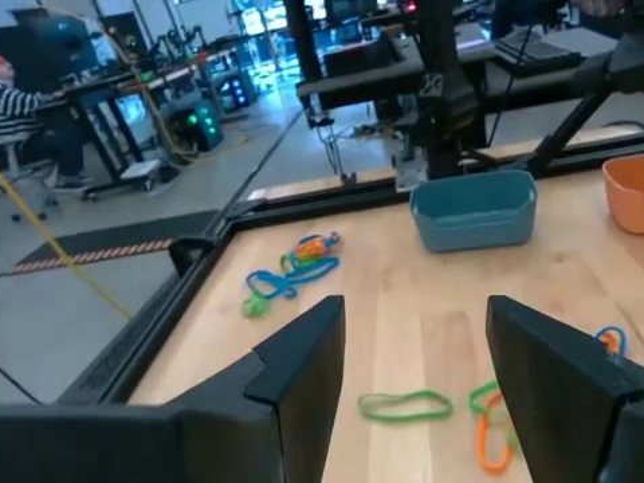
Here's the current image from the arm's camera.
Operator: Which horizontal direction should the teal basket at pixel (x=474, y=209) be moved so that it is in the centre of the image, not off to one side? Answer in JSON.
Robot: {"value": "left"}
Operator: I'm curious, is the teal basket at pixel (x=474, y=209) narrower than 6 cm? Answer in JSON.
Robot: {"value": false}
